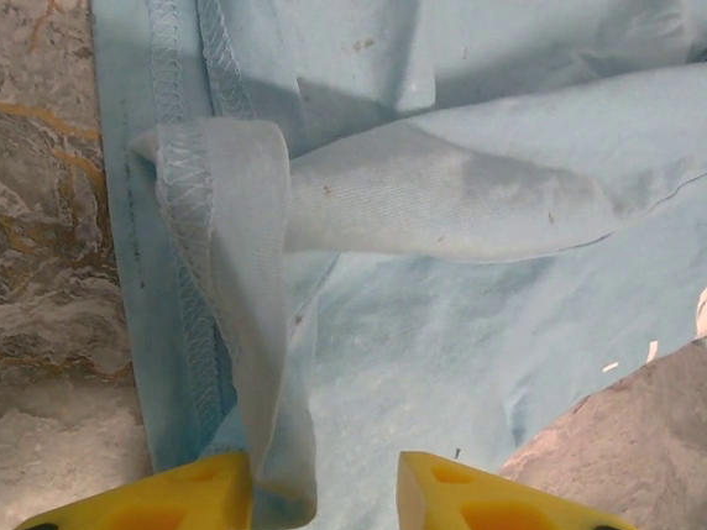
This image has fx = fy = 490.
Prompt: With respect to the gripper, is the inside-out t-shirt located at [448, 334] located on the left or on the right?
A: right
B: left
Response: A

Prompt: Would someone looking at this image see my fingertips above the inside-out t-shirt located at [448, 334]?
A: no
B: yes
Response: A

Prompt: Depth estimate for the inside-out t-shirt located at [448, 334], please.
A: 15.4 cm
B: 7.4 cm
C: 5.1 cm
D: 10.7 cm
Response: A

